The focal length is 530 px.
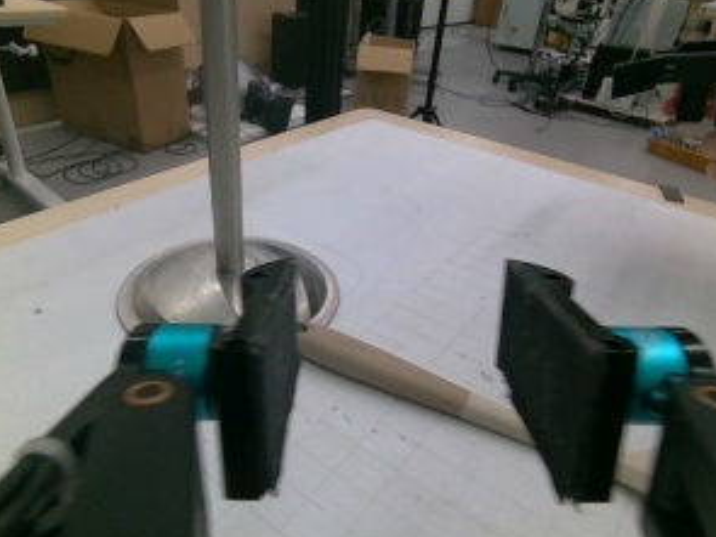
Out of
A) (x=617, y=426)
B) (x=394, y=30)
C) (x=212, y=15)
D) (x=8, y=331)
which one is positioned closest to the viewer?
(x=617, y=426)

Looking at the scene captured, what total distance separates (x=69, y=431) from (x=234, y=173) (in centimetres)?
27.1

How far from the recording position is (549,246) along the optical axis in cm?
46.3

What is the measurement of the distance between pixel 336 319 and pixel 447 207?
0.21 metres

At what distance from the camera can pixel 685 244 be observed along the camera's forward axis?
1.614 feet

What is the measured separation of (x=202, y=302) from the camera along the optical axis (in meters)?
0.34

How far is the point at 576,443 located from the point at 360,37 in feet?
11.93

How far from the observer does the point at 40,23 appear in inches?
50.33

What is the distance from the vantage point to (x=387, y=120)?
76.3cm

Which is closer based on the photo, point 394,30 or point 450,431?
point 450,431

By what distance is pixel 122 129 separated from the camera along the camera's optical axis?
85.82 inches

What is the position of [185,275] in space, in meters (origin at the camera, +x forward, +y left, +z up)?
(0.365, 0.120, -0.005)

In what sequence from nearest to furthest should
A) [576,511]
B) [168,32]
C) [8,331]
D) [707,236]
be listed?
[576,511] → [8,331] → [707,236] → [168,32]

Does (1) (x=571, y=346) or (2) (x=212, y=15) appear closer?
(1) (x=571, y=346)

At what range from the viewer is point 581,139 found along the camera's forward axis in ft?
9.45

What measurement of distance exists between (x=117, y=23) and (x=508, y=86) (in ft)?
8.69

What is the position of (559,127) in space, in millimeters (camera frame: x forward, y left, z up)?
(3048, -1155, 808)

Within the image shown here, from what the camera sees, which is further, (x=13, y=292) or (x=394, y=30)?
(x=394, y=30)

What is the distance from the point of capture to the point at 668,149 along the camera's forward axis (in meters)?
2.73

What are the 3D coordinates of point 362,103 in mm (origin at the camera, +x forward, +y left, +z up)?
(2852, -24, 889)

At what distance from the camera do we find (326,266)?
0.40m

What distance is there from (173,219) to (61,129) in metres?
2.27

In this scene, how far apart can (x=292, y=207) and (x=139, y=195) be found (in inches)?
5.52
